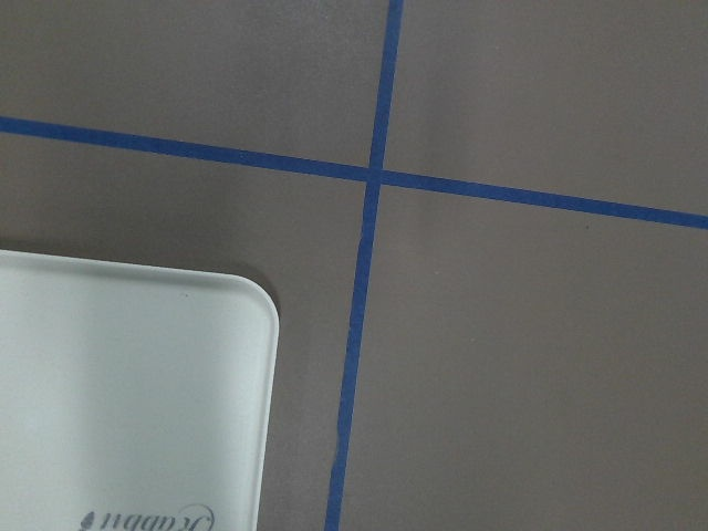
**Question:** Work out how far the tray at column 121, row 375 is from the camera's viewpoint. Measure in millimeters. Number only.
**Answer:** 342

**Question:** How far off is the brown worktop at column 532, row 355 from whoever took this picture (millimeters)? Number only.
**Answer:** 378

**Question:** depth from camera for point column 479, row 252
Measure in millimeters. Number only.
**Answer:** 371

**Question:** Please tell me the depth of point column 696, row 483 as seen from the camera. Measure in millimeters. Number only.
**Answer:** 396

**Question:** Tell me how far into the scene point column 343, row 485 sits, measured from the camera. Measure in millimeters. Number only.
**Answer:** 364

